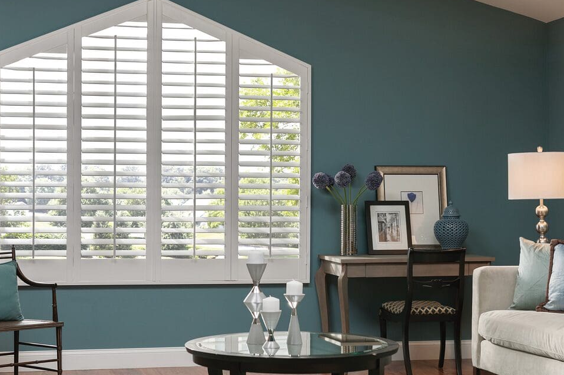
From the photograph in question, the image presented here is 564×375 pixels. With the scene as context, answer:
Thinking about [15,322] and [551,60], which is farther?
[551,60]

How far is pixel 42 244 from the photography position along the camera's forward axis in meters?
5.17

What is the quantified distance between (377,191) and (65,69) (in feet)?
7.61

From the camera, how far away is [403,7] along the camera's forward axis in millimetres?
5918

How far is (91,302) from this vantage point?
5278mm

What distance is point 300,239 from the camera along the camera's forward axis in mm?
5608

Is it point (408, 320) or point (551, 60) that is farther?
point (551, 60)

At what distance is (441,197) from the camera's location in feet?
19.4

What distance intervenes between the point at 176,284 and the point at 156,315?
249 mm

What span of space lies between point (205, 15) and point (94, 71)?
2.81 feet

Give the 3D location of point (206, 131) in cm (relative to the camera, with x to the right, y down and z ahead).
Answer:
(-52, -38, 548)

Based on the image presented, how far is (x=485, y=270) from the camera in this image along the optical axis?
182 inches

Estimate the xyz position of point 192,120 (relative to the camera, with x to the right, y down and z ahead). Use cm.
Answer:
(-61, -45, 546)

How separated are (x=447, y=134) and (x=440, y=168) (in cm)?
26

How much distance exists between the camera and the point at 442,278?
5602mm

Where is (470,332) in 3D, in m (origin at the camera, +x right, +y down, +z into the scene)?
(1.40, 1.08, 6.02)

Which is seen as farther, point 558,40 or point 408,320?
point 558,40

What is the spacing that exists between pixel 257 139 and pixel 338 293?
1.20 m

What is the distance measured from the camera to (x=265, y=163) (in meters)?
5.56

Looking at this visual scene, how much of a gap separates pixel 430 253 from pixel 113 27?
2.55 meters

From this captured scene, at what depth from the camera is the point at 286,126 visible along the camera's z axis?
5.63m
